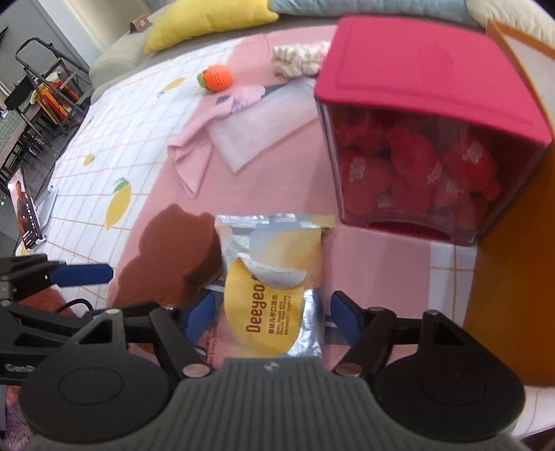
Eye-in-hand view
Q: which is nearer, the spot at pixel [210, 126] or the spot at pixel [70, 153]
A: The spot at pixel [210, 126].
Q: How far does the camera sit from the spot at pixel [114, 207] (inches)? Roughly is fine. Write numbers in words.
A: Twelve inches.
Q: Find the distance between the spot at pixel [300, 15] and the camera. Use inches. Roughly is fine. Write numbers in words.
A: Sixteen inches.
